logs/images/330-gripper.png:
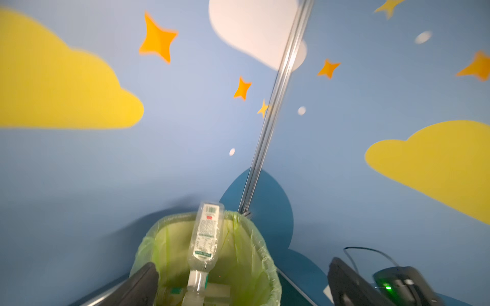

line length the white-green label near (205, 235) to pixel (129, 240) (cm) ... 23.2
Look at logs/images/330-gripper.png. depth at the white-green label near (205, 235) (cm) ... 34.8
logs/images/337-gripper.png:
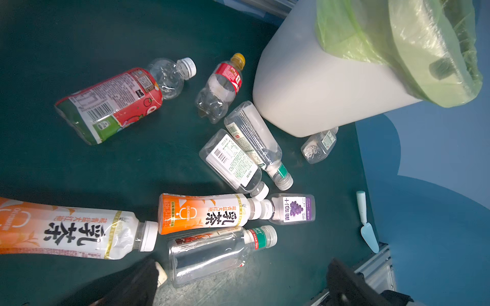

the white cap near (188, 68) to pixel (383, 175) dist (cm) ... 71.8
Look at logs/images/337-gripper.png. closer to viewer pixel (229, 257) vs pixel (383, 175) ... pixel (229, 257)
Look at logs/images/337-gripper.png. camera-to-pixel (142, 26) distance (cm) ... 31.9
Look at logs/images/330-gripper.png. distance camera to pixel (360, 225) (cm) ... 53.9
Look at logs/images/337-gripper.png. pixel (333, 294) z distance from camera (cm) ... 8.5
